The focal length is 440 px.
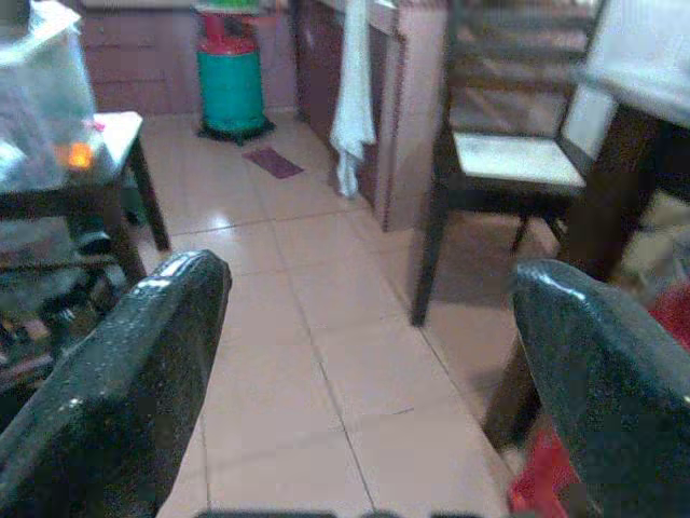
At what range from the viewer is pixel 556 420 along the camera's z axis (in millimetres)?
83

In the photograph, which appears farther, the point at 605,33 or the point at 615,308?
the point at 605,33

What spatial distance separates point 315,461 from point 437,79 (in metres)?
1.002

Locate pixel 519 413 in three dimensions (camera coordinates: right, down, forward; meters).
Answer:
(0.312, 0.291, 0.786)

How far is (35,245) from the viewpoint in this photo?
99.6 centimetres

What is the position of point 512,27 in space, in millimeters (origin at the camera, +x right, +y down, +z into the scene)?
(413, -557, 1084)

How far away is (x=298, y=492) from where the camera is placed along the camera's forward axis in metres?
0.802

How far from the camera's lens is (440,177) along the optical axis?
89.4 centimetres

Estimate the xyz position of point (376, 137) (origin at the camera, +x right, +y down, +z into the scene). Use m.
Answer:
(0.099, -0.367, 1.404)

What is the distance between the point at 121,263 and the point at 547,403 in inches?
40.69

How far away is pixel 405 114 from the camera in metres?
1.247

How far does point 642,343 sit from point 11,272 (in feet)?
3.962

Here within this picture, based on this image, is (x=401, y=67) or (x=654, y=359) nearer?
(x=654, y=359)

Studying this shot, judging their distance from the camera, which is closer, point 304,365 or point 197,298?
point 197,298

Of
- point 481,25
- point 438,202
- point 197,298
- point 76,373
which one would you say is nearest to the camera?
point 76,373

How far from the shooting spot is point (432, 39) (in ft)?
3.758

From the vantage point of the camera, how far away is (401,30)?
3.663 ft

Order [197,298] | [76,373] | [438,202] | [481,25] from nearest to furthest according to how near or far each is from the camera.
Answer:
[76,373] < [197,298] < [438,202] < [481,25]

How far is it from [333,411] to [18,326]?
75.5cm

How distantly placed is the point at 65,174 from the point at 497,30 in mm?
1039

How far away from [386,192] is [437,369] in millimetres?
612

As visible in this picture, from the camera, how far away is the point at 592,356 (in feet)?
0.230

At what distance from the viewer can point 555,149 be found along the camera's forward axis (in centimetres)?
102.0
